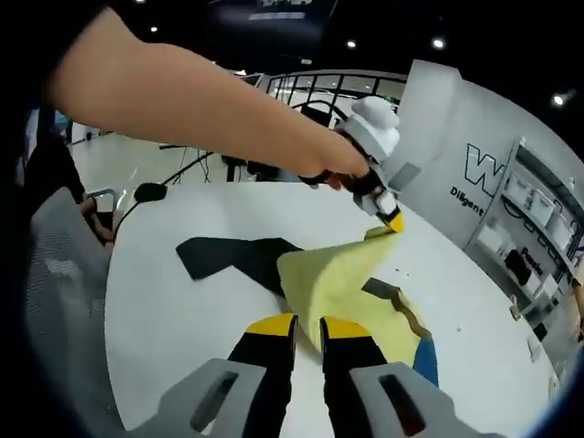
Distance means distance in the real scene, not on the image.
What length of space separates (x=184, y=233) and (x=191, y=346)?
23.0 cm

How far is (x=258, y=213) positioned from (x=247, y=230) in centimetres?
7.9

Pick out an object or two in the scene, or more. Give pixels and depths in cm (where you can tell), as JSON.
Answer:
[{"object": "yellow garment", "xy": [338, 274]}, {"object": "black template", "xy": [224, 255], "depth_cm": 31.7}, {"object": "white table", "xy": [173, 319], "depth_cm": 19.0}, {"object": "grey chair", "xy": [55, 274]}]

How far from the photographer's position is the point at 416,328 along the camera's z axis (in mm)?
264

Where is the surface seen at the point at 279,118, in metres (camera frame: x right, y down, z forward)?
(-0.021, -0.095, 0.145)

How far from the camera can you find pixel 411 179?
1.770 metres

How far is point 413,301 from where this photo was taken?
0.349 meters

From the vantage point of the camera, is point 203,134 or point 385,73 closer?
point 203,134

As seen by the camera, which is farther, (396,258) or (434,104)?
(434,104)

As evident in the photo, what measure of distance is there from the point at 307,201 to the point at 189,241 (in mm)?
391

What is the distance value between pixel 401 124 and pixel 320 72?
3.166m

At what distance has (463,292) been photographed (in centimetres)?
42.1

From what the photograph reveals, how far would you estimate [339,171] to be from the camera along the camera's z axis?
0.199m

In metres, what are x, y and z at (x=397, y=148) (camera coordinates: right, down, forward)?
(1.215, -1.044, 2.140)

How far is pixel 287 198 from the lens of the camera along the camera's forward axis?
0.584 metres

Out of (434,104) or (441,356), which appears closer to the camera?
(441,356)

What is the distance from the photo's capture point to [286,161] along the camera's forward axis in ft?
0.602

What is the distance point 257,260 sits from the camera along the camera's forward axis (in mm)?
333
